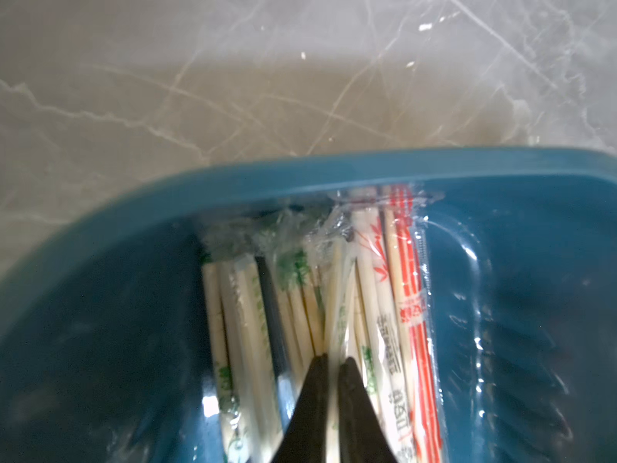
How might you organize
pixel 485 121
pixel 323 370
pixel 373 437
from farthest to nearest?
pixel 485 121 > pixel 323 370 > pixel 373 437

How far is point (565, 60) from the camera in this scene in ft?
0.393

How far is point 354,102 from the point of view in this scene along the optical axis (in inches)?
4.16

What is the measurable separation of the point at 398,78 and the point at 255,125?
0.210 ft

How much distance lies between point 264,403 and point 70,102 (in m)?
0.116

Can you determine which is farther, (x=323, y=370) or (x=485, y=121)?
(x=485, y=121)

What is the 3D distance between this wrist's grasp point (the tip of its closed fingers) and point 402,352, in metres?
0.029

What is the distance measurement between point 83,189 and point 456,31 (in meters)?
0.161

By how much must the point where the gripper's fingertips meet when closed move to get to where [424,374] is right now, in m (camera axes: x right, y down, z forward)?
(0.038, 0.004, 0.003)

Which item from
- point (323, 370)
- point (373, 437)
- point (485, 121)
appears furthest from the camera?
point (485, 121)

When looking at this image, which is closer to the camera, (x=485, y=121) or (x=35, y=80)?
(x=35, y=80)

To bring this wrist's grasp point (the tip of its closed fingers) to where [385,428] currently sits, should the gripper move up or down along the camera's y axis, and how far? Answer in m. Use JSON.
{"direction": "down", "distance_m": 0.022}

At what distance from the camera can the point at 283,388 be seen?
0.315ft

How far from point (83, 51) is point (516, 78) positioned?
17.8cm

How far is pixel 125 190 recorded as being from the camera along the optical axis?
0.097 meters

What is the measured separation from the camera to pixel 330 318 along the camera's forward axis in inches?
3.62

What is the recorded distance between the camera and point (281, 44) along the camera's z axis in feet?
0.326

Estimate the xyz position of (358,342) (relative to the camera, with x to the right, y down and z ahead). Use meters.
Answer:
(0.019, 0.038, 0.095)

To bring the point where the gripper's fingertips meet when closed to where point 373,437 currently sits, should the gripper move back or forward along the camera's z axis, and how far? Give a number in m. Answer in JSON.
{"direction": "back", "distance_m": 0.036}

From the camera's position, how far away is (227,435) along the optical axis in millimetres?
96

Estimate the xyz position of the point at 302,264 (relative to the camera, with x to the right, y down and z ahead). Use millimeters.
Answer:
(-2, 11, 94)

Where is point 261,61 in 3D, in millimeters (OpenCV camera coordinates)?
(-17, -61, 99)

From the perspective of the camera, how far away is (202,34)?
9.5 centimetres

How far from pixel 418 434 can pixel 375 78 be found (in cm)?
13.7

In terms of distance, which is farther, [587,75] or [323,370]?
[587,75]

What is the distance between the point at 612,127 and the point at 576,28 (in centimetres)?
5.4

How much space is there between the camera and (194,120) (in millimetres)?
98
